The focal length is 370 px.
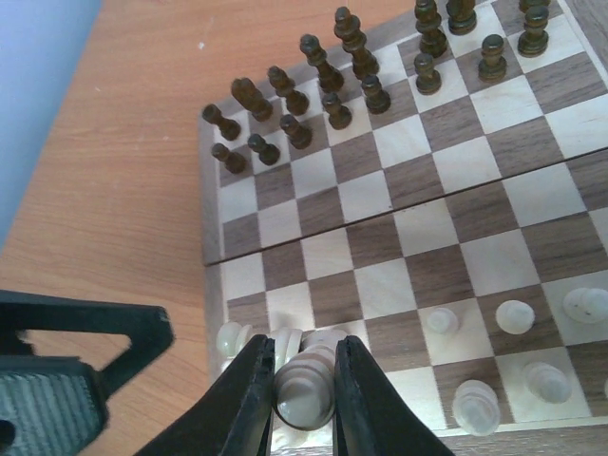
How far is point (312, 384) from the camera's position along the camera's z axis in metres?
0.087

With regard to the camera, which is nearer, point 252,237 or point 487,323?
point 487,323

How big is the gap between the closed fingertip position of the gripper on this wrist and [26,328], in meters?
0.105

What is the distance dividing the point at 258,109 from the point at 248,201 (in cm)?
7.0

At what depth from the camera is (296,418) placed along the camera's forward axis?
0.282ft

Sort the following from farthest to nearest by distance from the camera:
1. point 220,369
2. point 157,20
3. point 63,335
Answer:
point 157,20, point 63,335, point 220,369

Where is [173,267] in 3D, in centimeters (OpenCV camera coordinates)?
(-11.2, 3.5, 31.9)

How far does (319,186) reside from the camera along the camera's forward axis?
9.84 inches

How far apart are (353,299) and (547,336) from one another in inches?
3.83

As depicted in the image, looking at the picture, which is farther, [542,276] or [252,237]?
[252,237]

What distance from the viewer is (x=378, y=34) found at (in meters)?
0.266

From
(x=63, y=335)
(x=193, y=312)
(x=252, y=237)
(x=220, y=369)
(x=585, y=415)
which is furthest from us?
(x=63, y=335)

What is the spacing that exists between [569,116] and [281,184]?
0.570ft

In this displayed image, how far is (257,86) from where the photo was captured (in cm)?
30.4

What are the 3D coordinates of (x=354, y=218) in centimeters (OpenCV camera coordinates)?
(3.2, -0.4, 23.2)

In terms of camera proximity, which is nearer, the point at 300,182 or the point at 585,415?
the point at 585,415

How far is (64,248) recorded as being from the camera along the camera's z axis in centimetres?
39.2

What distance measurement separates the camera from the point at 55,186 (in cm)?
43.3

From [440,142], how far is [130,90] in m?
0.360

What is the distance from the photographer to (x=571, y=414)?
0.535ft

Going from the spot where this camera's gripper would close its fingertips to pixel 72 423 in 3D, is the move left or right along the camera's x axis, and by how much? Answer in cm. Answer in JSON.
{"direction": "left", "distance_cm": 5.1}

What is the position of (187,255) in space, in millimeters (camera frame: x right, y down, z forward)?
(-98, 25, 316)

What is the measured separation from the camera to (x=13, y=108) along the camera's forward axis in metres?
0.491

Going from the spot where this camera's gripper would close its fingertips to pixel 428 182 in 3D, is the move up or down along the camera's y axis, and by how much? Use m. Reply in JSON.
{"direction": "up", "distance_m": 0.058}

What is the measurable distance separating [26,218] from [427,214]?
1.519 feet

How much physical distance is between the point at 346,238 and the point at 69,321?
0.494 ft

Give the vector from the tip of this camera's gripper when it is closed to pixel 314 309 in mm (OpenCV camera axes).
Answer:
(5, 18, 131)
